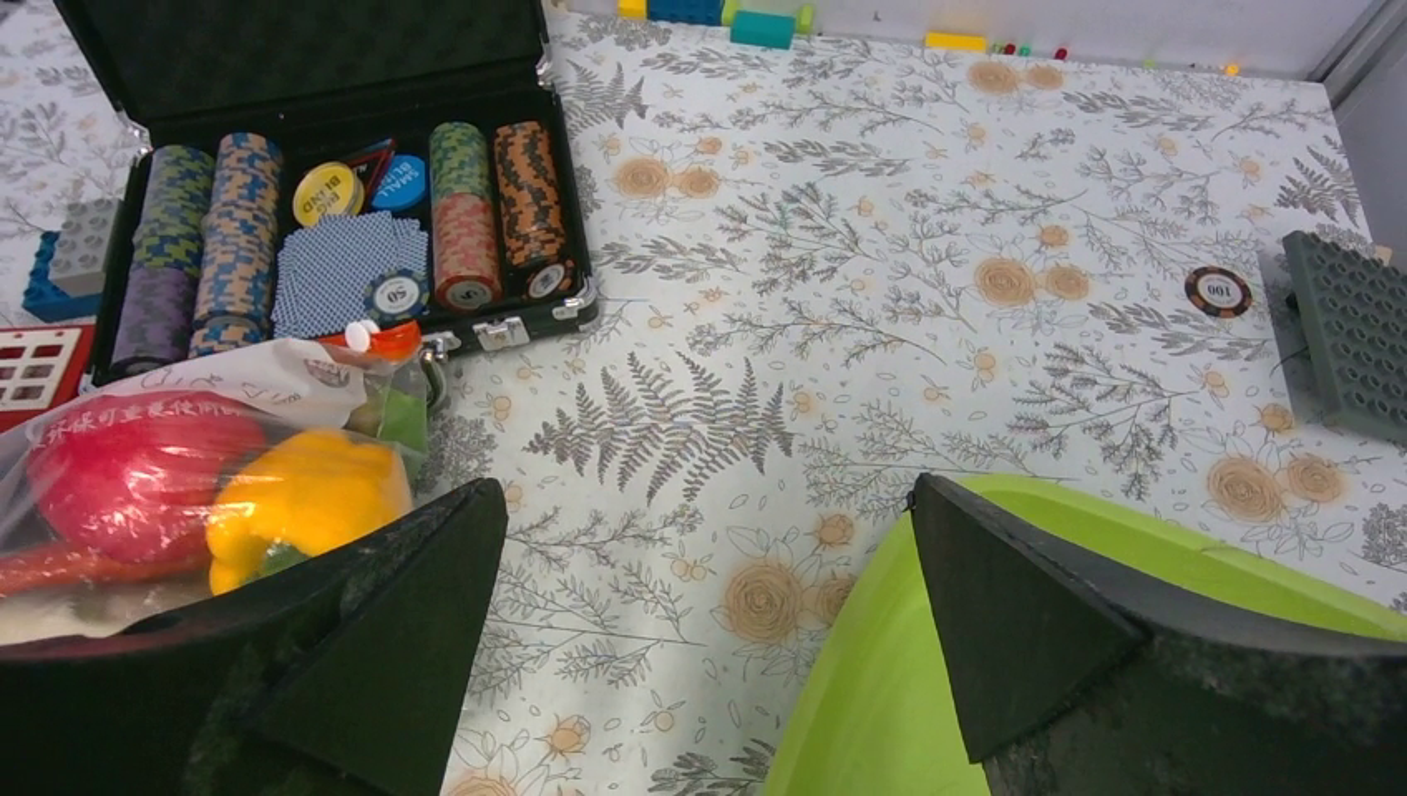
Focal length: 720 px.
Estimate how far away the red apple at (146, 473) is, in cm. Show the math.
Physical size ≈ 6.7 cm
Edge pixels: (142, 395), (152, 560)
Size in pixels = √((152 - 142)² + (560 - 395)²) = 165 px
Distance from the camera = focal length × physical size / size in pixels = 720 × 6.7 / 165 = 29.2 cm
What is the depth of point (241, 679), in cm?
6.8
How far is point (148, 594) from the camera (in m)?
0.289
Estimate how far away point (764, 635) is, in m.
0.372
